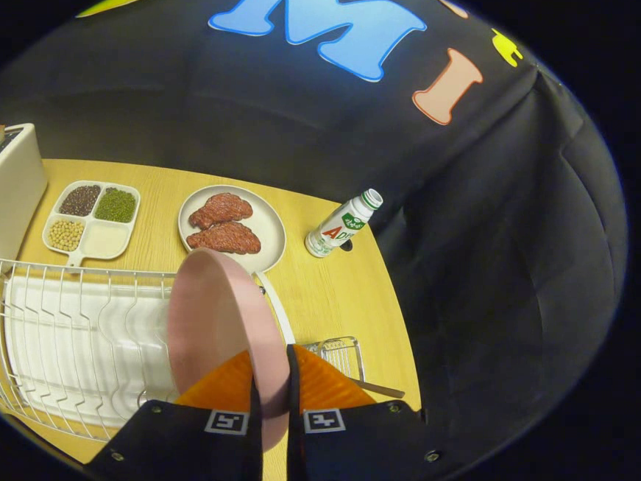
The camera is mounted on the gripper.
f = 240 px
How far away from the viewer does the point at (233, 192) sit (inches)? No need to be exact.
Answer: About 18 in
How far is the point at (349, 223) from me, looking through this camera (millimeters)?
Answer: About 433 mm
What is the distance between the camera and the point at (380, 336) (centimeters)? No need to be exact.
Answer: About 48 cm
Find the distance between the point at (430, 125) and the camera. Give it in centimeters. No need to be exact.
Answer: About 52 cm
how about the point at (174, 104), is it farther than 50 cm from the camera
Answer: Nope
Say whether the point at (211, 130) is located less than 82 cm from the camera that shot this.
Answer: Yep
